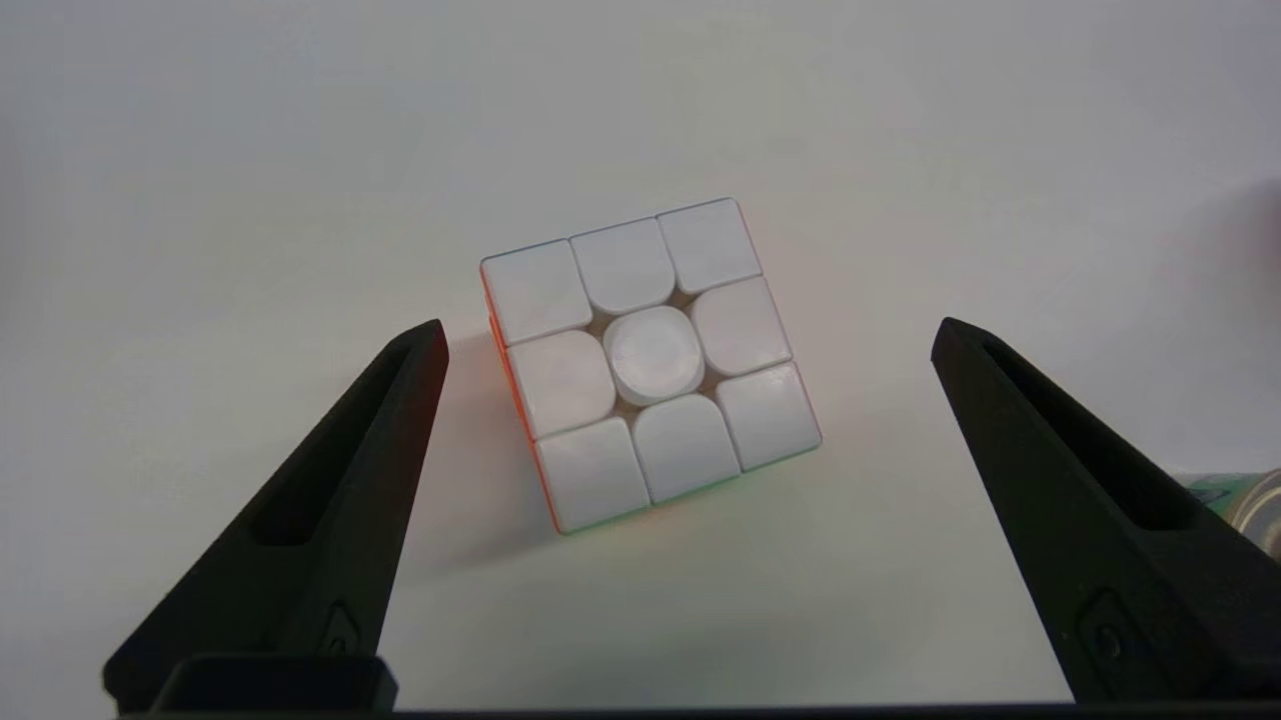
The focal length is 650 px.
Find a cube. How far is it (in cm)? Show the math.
Location: (643, 343)
Endpoints: (606, 228), (691, 492)
Size in the image = sqrt((691 - 606)**2 + (492 - 228)**2) = 277 px
Actual size ~ 5.5 cm
Depth = focal length * actual size / size in the image = 650 * 5.5 / 277 = 12.9 cm
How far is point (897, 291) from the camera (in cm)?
20.2
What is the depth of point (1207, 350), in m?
0.215
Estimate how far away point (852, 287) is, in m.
0.199
